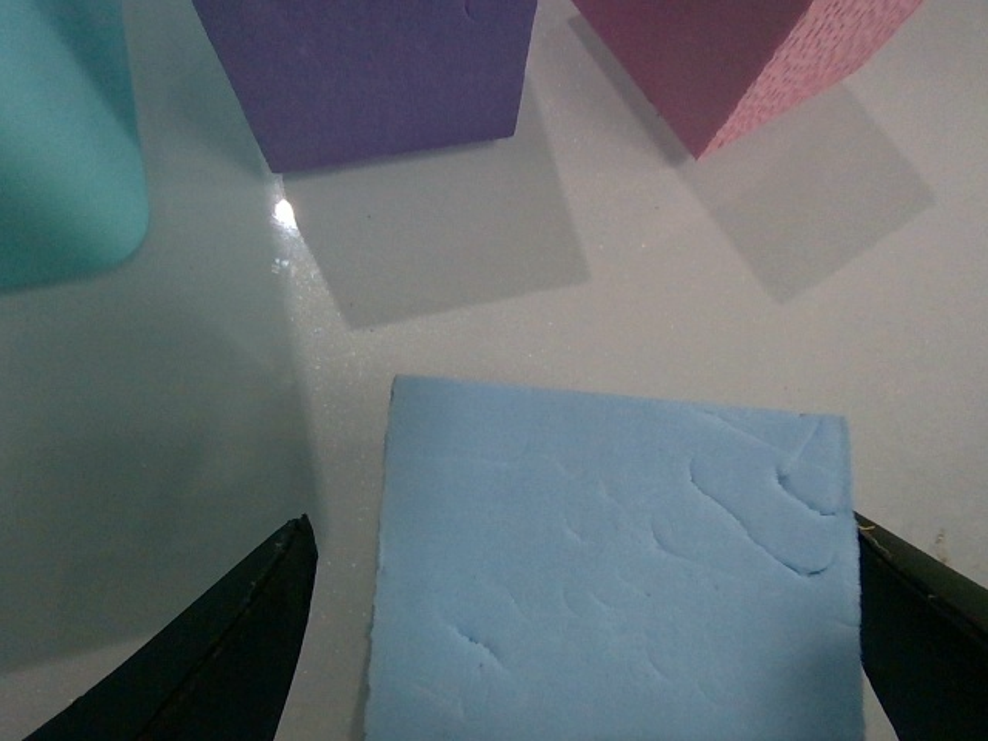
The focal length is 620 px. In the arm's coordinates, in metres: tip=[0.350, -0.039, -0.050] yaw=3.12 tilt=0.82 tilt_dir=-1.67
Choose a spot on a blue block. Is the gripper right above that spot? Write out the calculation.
Blue block: at (609, 576)
Where the gripper would land: (547, 508)
Error right in the image ≈ 0.002 m
Error up in the image ≈ -0.010 m
Image right, in the arm's axes = (cos(yaw), sin(yaw)) = (cos(3.12), sin(3.12)) = (-1.000, 0.022)
Image up, in the arm's axes = (-sin(yaw), cos(yaw)) = (-0.022, -1.000)
Move = error right * image right + error up * image up = 0.002 * (-1.000, 0.022) + (-0.010) * (-0.022, -1.000) = (-0.002, 0.010) m
New position = tip + move = (0.350, -0.039) + (-0.002, 0.010) = (0.348, -0.029) m
Length of the move = sqrt((-0.002)^2 + 0.010^2) = 0.010 m
Lined up (within 0.02 m)? 0.010 < 0.02, so yes
